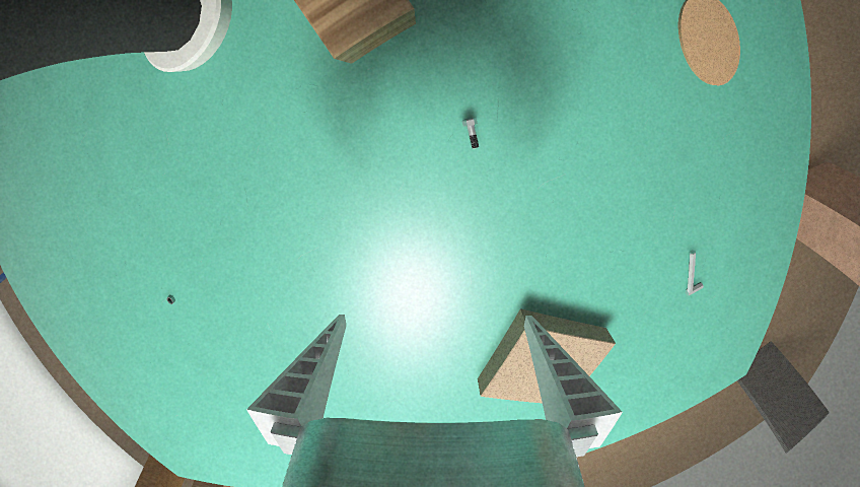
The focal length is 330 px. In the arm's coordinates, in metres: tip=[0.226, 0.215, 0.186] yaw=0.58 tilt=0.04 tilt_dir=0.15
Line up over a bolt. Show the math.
Bolt: at (472, 131)
Going straight down, the gripper lands at: (430, 242)
Offset right in the picture ≈ 0.030 m
Offset up in the picture ≈ 0.094 m
Picture right, in the arm's axes = (cos(yaw), sin(yaw)) = (cos(0.58), sin(0.58)) = (0.836, 0.548)
Picture up, in the arm's axes = (-sin(yaw), cos(yaw)) = (-0.548, 0.836)
Move = offset right * picture right + offset up * picture up = 0.030 * (0.836, 0.548) + 0.094 * (-0.548, 0.836) = (-0.026, 0.095) m
Target = tip + move = (0.226, 0.215) + (-0.026, 0.095) = (0.200, 0.310) m
Distance to move = sqrt((-0.026)^2 + 0.095^2) = 0.098 m
Lined up already (within 0.02 m)? 0.098 >= 0.02, so no
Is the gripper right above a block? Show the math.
Block: at (357, 23)
Going straight down, the gripper lands at: (430, 242)
Offset right in the picture ≈ -0.042 m
Offset up in the picture ≈ 0.165 m
Picture right, in the arm's axes = (cos(yaw), sin(yaw)) = (cos(0.58), sin(0.58)) = (0.836, 0.548)
Picture up, in the arm's axes = (-sin(yaw), cos(yaw)) = (-0.548, 0.836)
Move = offset right * picture right + offset up * picture up = -0.042 * (0.836, 0.548) + 0.165 * (-0.548, 0.836) = (-0.126, 0.115) m
Target = tip + move = (0.226, 0.215) + (-0.126, 0.115) = (0.100, 0.330) m
Distance to move = sqrt((-0.126)^2 + 0.115^2) = 0.171 m
Lined up (within 0.02 m)? 0.171 >= 0.02, so no
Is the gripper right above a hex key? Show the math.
Hex key: at (691, 275)
Going straight down, the gripper lands at: (430, 242)
Offset right in the picture ≈ 0.298 m
Offset up in the picture ≈ -0.043 m
Picture right, in the arm's axes = (cos(yaw), sin(yaw)) = (cos(0.58), sin(0.58)) = (0.836, 0.548)
Picture up, in the arm's axes = (-sin(yaw), cos(yaw)) = (-0.548, 0.836)
Move = offset right * picture right + offset up * picture up = 0.298 * (0.836, 0.548) + (-0.043) * (-0.548, 0.836) = (0.273, 0.127) m
Target = tip + move = (0.226, 0.215) + (0.273, 0.127) = (0.499, 0.342) m
Distance to move = sqrt(0.273^2 + 0.127^2) = 0.301 m
Lined up (within 0.02 m)? 0.301 >= 0.02, so no
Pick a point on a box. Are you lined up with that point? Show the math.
Box: at (516, 361)
Going straight down, the gripper lands at: (430, 242)
Offset right in the picture ≈ 0.085 m
Offset up in the picture ≈ -0.122 m
Picture right, in the arm's axes = (cos(yaw), sin(yaw)) = (cos(0.58), sin(0.58)) = (0.836, 0.548)
Picture up, in the arm's axes = (-sin(yaw), cos(yaw)) = (-0.548, 0.836)
Move = offset right * picture right + offset up * picture up = 0.085 * (0.836, 0.548) + (-0.122) * (-0.548, 0.836) = (0.138, -0.055) m
Target = tip + move = (0.226, 0.215) + (0.138, -0.055) = (0.364, 0.160) m
Distance to move = sqrt(0.138^2 + (-0.055)^2) = 0.149 m
Lined up (within 0.02 m)? 0.149 >= 0.02, so no
